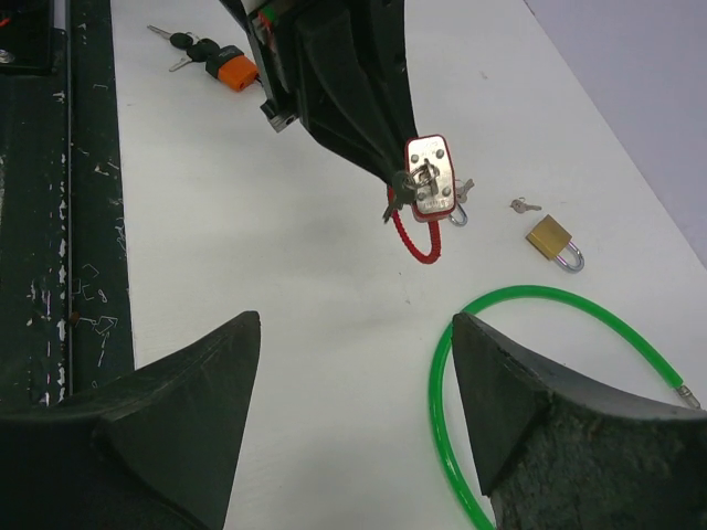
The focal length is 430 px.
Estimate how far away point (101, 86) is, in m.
0.435
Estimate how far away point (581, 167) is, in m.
0.605
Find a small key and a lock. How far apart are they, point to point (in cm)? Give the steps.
Small key: pixel (204, 49), depth ≈ 47.4 cm
Lock: pixel (548, 236), depth ≈ 49.5 cm
Offset in the image plane ≈ 44.0 cm
Depth offset = 49.5 - 47.4 = 2.1 cm
Total distance = √(offset in the image plane² + depth offset²) = √(44.0² + 2.1²) = 44.1 cm
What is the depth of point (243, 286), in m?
0.372
